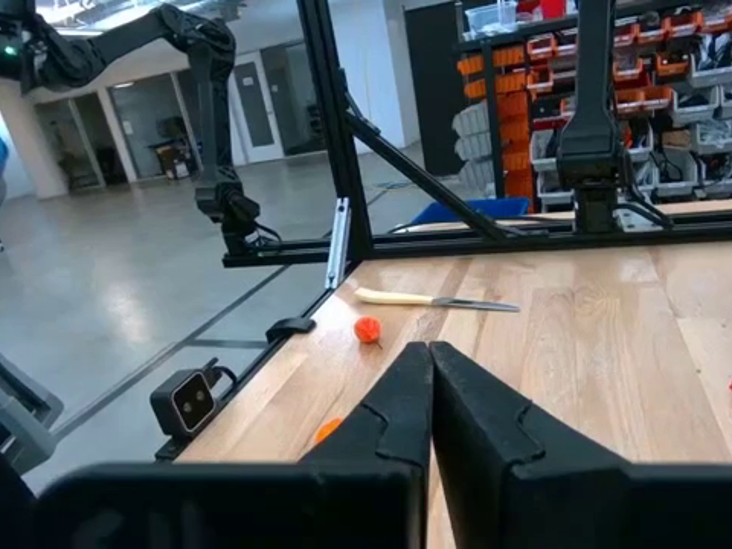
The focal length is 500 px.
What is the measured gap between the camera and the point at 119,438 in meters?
1.909

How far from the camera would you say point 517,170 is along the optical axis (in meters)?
2.568

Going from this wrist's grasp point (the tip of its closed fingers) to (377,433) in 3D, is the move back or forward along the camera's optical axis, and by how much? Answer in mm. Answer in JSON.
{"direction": "back", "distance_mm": 45}

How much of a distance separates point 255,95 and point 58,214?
2.481 metres

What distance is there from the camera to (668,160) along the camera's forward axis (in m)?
2.074

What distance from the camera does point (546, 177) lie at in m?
2.289

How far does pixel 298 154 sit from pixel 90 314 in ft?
9.025

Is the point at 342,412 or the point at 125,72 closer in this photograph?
the point at 342,412

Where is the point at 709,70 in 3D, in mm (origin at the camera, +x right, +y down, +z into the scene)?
(1331, -788, 1854)

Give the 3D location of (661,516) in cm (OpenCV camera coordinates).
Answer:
(2.1, 1.7, 3.4)

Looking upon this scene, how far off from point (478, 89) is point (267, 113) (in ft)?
9.766

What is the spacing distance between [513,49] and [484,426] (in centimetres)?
261.3

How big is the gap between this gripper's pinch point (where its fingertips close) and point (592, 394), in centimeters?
34.4

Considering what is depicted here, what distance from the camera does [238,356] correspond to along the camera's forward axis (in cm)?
237.9

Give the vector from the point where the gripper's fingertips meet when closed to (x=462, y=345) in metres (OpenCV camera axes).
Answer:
(0.088, 0.055, 0.401)

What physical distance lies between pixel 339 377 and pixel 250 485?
472mm

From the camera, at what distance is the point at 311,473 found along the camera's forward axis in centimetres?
3.4

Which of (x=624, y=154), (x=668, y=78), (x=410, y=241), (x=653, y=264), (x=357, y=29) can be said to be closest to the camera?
(x=653, y=264)

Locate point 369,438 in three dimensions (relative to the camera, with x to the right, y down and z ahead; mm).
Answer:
(1, 21, 63)

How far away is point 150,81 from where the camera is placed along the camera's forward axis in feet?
16.470

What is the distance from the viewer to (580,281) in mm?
592

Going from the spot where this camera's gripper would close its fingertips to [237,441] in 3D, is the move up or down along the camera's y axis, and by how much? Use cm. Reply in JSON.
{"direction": "down", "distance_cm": 12.7}

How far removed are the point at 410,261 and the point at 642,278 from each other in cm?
33.0

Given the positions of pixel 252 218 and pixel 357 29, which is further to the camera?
pixel 357 29

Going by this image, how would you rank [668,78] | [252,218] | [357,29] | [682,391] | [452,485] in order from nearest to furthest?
1. [452,485]
2. [682,391]
3. [252,218]
4. [668,78]
5. [357,29]

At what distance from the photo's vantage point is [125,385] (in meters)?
2.298
